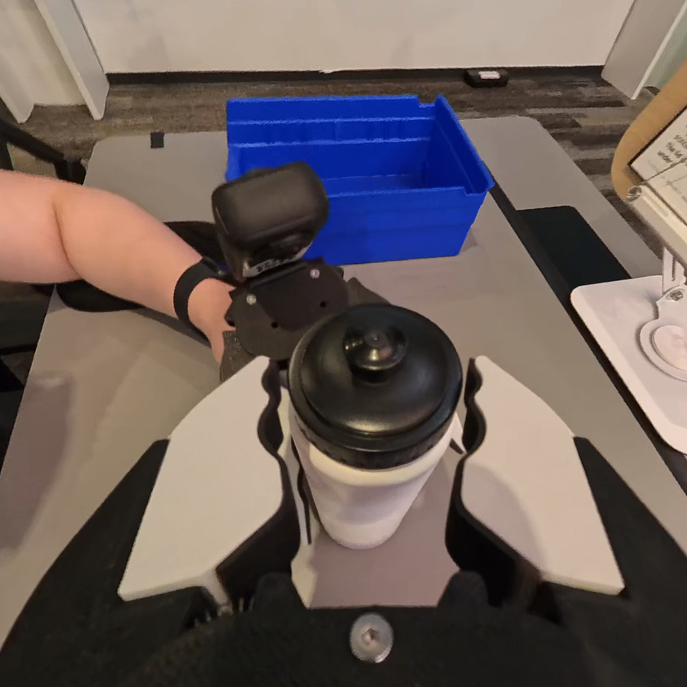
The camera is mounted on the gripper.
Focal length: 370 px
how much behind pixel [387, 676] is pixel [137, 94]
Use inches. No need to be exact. 95 inches.
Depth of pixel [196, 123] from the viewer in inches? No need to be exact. 88 inches.
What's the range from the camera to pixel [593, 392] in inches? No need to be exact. 14 inches.
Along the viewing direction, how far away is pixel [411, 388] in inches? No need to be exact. 5 inches.
